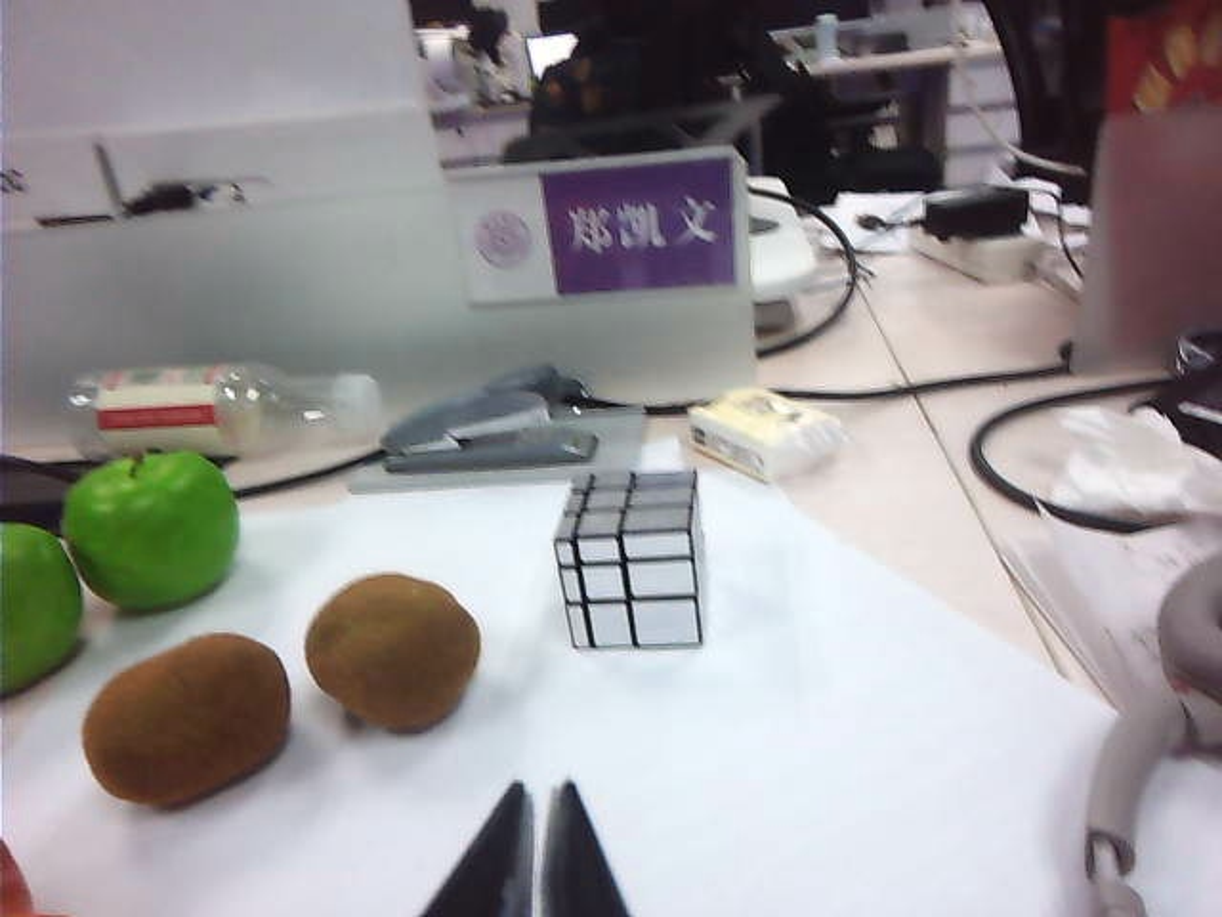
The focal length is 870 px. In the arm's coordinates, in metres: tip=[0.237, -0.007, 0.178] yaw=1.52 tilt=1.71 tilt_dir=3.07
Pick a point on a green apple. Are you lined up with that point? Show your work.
Green apple: at (149, 520)
Spot straight below the gripper: below the picture
Error right in the picture ≈ -0.237 m
Error up in the picture ≈ 0.294 m
Picture right, in the arm's axes = (cos(yaw), sin(yaw)) = (cos(1.52), sin(1.52)) = (0.051, 0.999)
Picture up, in the arm's axes = (-sin(yaw), cos(yaw)) = (-0.999, 0.051)
Move = error right × picture right + error up × picture up = -0.237 × (0.051, 0.999) + 0.294 × (-0.999, 0.051) = (-0.306, -0.222) m
Target = tip + move = (0.237, -0.007) + (-0.306, -0.222) = (-0.069, -0.229) m
Length of the move = √((-0.306)² + (-0.222)²) = 0.378 m
Lined up (within 0.02 m)? 0.378 ≥ 0.02, so no
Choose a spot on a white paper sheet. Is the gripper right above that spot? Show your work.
White paper sheet: at (854, 755)
Spot straight below the gripper: below the picture
Error right in the picture ≈ 0.069 m
Error up in the picture ≈ 0.169 m
Picture right, in the arm's axes = (cos(yaw), sin(yaw)) = (cos(1.52), sin(1.52)) = (0.051, 0.999)
Picture up, in the arm's axes = (-sin(yaw), cos(yaw)) = (-0.999, 0.051)
Move = error right × picture right + error up × picture up = 0.069 × (0.051, 0.999) + 0.169 × (-0.999, 0.051) = (-0.165, 0.078) m
Target = tip + move = (0.237, -0.007) + (-0.165, 0.078) = (0.072, 0.071) m
Length of the move = √((-0.165)² + 0.078²) = 0.183 m
Lined up (within 0.02 m)? 0.183 ≥ 0.02, so no
